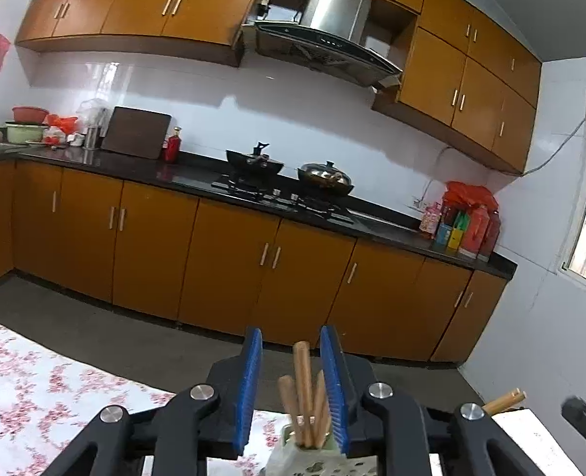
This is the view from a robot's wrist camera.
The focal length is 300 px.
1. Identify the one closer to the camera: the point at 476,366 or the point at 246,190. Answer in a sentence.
That's the point at 246,190.
